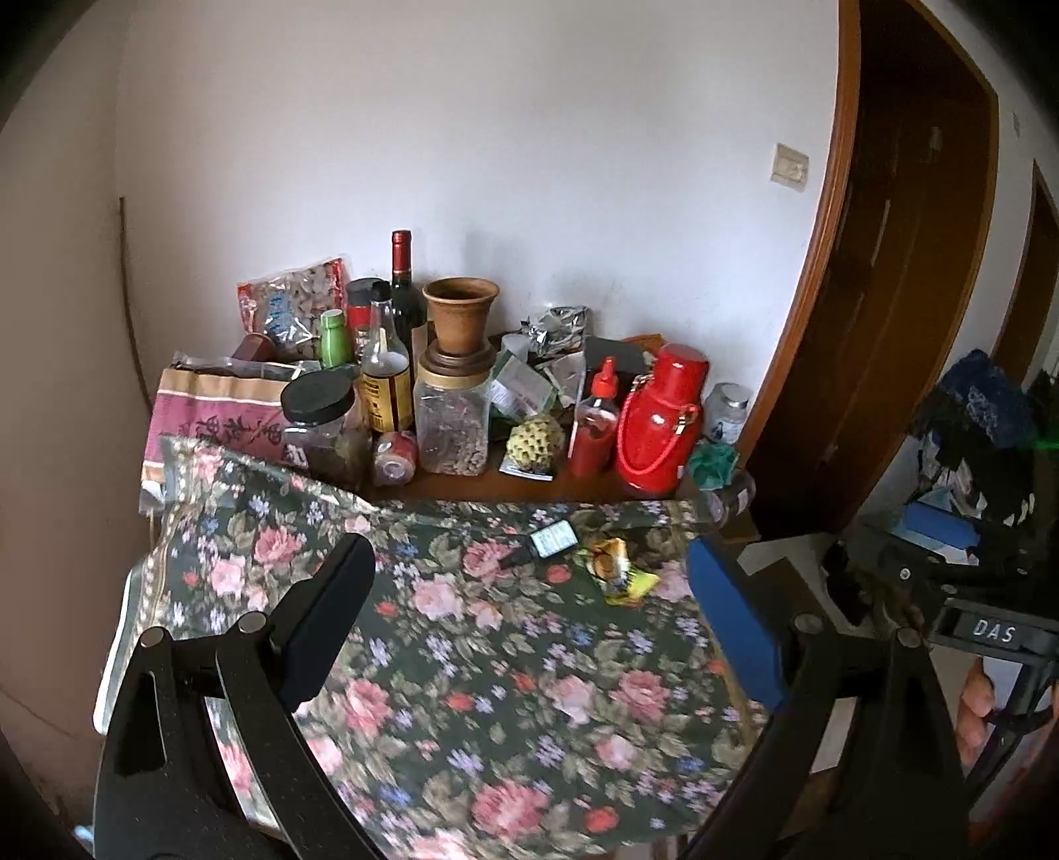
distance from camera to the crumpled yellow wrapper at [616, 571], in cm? 40.9 centimeters
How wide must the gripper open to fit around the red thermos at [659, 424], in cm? 9.8 centimeters
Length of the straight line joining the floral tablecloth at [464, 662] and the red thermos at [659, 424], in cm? 32.9 centimeters
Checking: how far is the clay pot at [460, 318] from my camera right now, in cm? 40.9 centimeters
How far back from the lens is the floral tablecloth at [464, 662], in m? 0.326 meters
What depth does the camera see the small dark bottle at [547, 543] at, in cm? 40.3 centimeters
